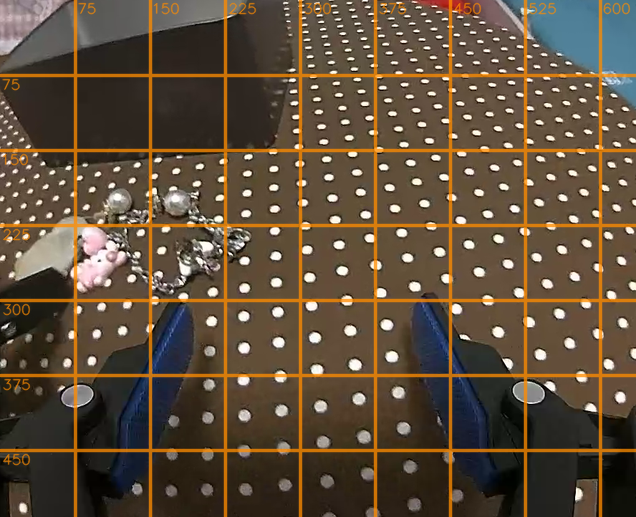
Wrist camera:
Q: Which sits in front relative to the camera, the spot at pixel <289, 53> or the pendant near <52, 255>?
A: the pendant near <52, 255>
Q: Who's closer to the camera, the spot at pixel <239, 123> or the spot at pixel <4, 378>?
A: Should be the spot at pixel <4, 378>.
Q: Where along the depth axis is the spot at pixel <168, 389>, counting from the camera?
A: The depth is 9.8 cm.
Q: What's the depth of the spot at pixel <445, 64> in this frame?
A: About 23.0 cm.
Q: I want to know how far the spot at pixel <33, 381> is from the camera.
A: It's roughly 14.5 cm from the lens.
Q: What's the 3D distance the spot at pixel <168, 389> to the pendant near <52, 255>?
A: Best guess: 11.4 cm.
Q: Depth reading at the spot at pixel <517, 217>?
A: That's 16.3 cm.
